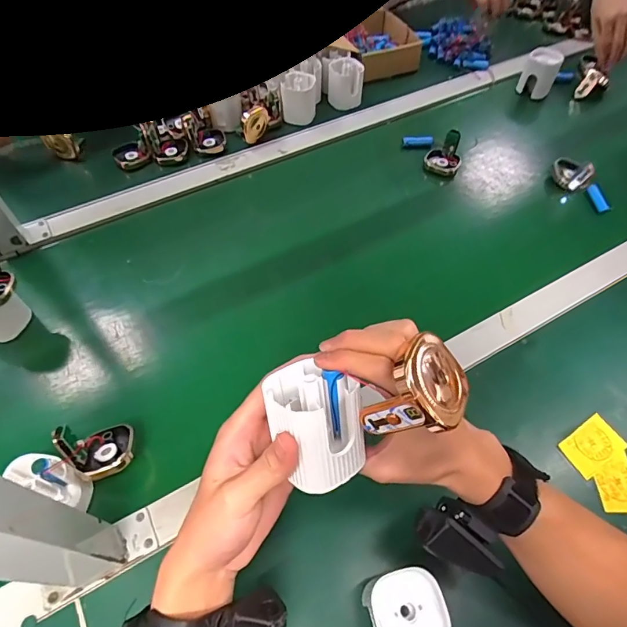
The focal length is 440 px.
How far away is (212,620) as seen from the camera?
0.907 ft

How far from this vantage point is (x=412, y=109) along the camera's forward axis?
822mm

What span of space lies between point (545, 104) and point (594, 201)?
33.6 centimetres

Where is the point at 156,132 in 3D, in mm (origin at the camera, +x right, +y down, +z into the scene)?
(-258, -298, 727)

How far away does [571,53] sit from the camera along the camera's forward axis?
96.2 cm

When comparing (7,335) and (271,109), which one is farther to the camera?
(271,109)

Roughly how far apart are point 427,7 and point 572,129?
21.97 inches

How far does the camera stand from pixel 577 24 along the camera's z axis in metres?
1.00

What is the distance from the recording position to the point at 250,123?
2.368 ft

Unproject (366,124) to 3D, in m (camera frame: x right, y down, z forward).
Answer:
(0.098, -0.347, 0.812)

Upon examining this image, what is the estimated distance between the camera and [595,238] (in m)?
0.71

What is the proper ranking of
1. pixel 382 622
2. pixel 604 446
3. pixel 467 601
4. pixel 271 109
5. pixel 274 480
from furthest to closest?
pixel 271 109
pixel 604 446
pixel 467 601
pixel 382 622
pixel 274 480

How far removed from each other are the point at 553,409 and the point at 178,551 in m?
0.42

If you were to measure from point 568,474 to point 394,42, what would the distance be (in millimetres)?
881

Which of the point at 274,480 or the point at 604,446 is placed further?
the point at 604,446

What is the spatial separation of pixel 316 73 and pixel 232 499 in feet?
2.50

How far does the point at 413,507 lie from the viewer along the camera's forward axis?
461mm

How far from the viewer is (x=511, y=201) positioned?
727 mm

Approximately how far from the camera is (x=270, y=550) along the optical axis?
1.395 feet

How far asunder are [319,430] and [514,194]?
628 mm

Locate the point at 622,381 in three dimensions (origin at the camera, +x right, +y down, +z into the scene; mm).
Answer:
(354, 77, 506)

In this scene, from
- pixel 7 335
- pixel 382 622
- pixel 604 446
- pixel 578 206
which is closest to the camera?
pixel 382 622

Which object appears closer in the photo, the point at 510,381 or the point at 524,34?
the point at 510,381
